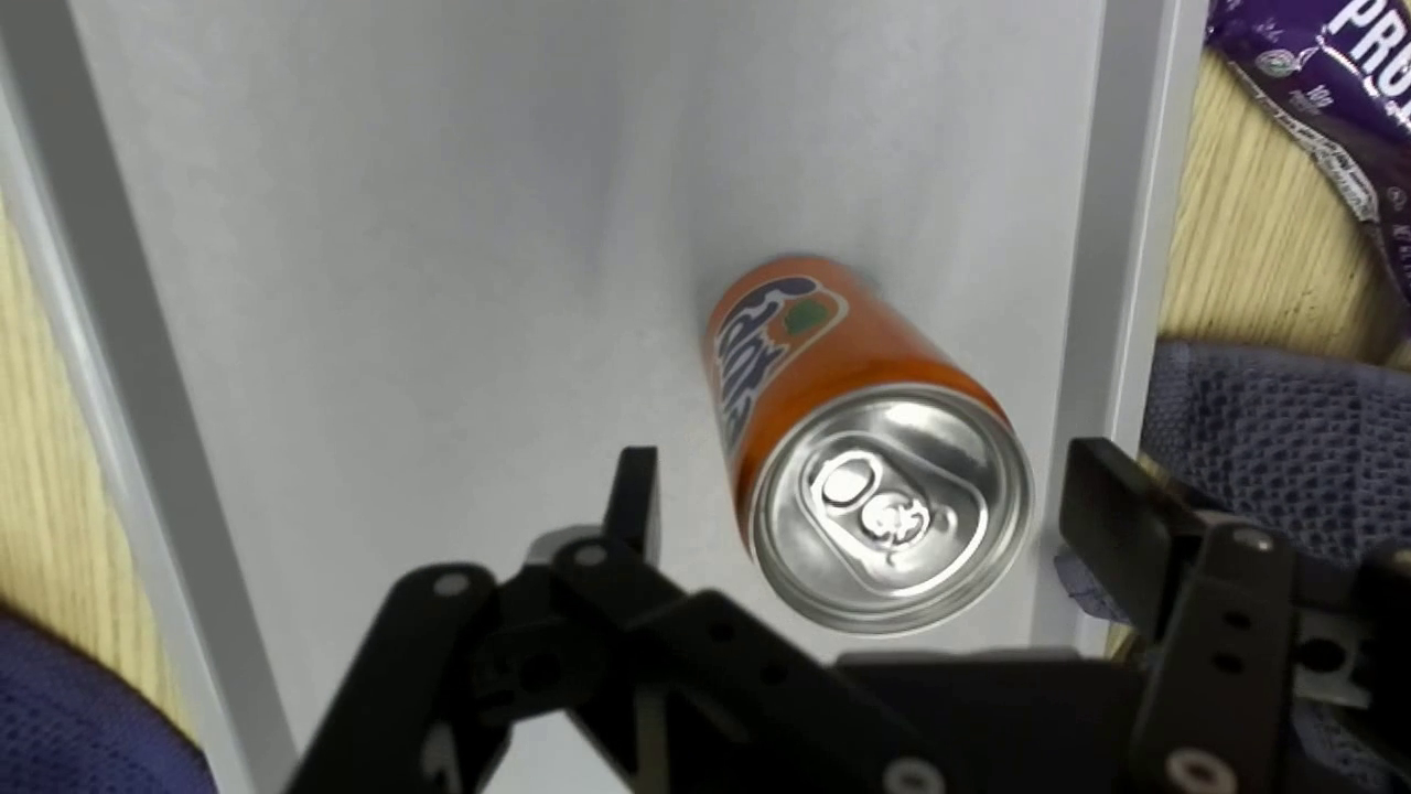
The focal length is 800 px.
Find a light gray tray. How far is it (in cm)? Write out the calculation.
Location: (394, 216)
Edges: (79, 395), (1143, 395)
Size in the image = 1143 - 79 = 1064 px
Physical size ≈ 30.4 cm
Distance from the camera = focal length * physical size / size in the image = 800 * 30.4 / 1064 = 22.9 cm
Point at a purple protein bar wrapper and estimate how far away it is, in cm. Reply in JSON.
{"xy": [1315, 53], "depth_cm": 20.7}
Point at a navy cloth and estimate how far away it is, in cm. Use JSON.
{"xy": [90, 740], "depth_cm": 26.9}
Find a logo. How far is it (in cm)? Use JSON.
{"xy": [790, 310], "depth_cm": 18.9}
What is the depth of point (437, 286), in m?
0.231
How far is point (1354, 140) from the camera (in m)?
0.222
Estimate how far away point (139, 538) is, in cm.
23.5
